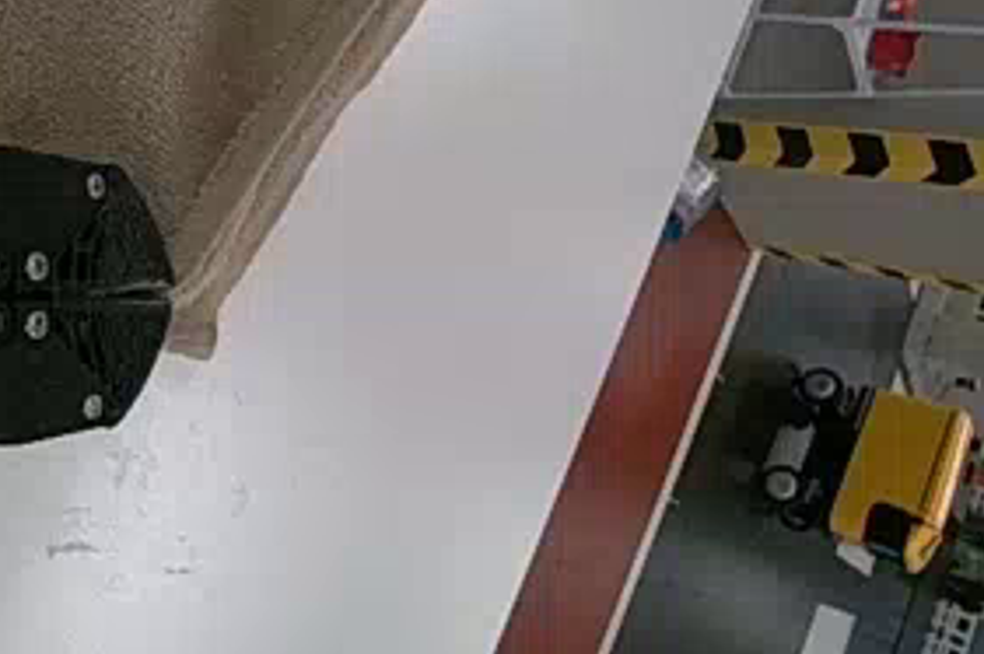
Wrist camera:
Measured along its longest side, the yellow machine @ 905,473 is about 72cm.
